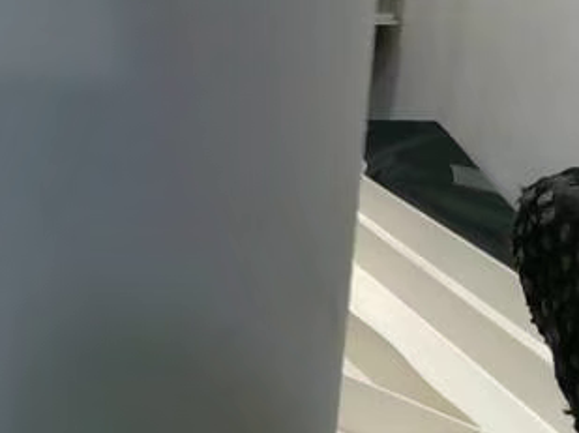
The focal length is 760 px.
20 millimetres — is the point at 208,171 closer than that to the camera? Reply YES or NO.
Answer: NO
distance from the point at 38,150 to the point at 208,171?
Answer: About 12 millimetres
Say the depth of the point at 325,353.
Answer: About 65 millimetres
